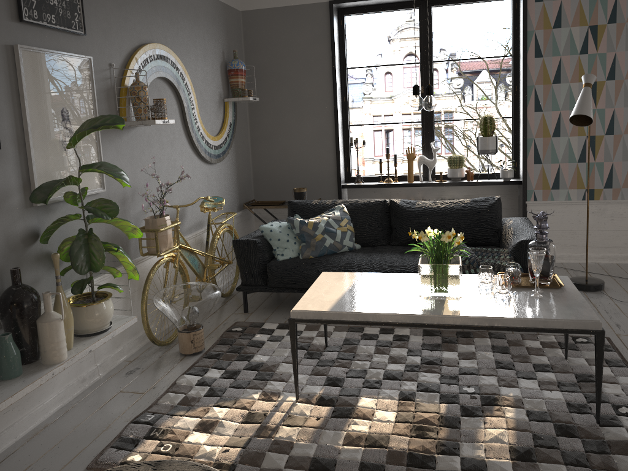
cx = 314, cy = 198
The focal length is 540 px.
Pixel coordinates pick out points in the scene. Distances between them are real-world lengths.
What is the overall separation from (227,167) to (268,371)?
2.48m

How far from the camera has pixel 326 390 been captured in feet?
9.50

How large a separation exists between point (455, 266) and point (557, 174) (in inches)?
112

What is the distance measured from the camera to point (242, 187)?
5.57m

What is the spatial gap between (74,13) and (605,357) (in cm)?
361

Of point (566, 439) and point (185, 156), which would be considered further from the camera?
point (185, 156)

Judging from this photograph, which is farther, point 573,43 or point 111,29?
point 573,43

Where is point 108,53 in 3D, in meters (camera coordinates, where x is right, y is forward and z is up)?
(-1.29, 3.41, 0.91)

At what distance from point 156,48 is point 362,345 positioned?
2519 millimetres

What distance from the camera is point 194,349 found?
3.48 meters

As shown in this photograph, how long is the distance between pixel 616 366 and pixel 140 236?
275cm

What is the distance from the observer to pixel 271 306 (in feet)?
14.3

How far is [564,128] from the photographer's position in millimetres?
5023

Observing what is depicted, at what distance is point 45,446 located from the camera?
100 inches

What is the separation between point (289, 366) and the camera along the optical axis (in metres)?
3.21

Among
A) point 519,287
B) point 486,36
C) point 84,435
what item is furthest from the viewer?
point 486,36

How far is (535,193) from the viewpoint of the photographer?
17.0 feet

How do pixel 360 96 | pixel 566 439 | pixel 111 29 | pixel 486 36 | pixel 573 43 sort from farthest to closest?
pixel 360 96 > pixel 486 36 > pixel 573 43 > pixel 111 29 > pixel 566 439

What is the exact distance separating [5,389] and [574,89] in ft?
16.1

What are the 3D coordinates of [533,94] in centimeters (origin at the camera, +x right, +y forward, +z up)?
(204, 504, 97)

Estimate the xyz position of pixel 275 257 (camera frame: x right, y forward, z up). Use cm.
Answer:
(-31, 430, -47)

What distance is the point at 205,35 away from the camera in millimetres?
4772
